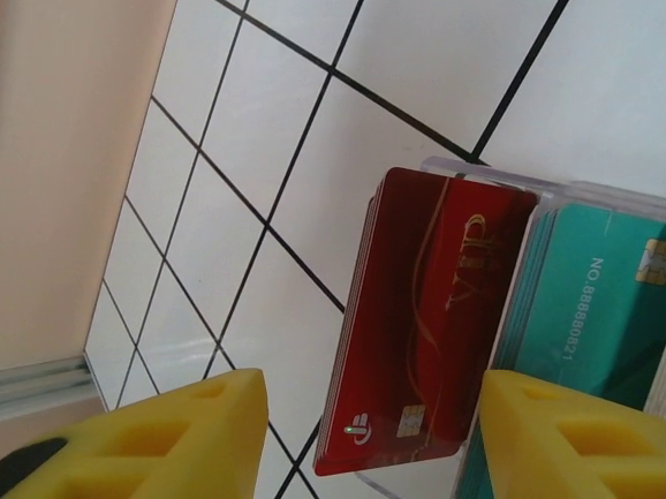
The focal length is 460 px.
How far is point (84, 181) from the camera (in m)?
0.431
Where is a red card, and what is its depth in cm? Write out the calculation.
Pixel: (428, 315)
Edge pixels: (395, 465), (458, 177)
Size in the image = √((458 − 395)² + (465 − 177)²) = 295 px
Real size ≈ 8.9 cm
Distance = focal length × real size ÷ size in the image = 460 × 8.9 ÷ 295 = 13.9 cm
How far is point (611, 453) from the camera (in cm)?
7.1
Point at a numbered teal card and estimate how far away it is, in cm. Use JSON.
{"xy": [587, 304], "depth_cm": 10.6}
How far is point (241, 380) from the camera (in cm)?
8.5
